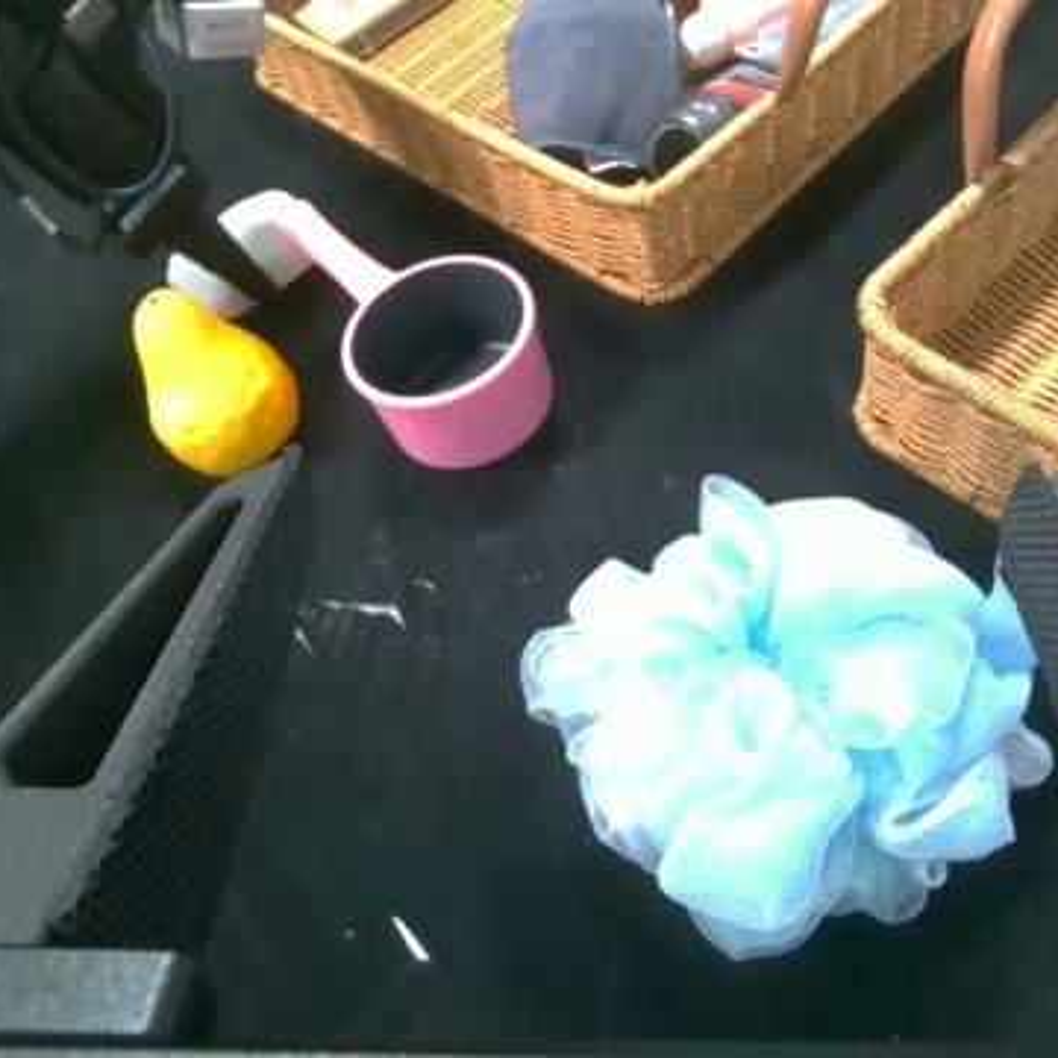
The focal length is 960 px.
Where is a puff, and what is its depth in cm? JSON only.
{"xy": [786, 706], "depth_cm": 25.7}
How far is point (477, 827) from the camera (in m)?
0.354
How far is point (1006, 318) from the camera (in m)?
0.421
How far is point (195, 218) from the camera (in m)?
0.460
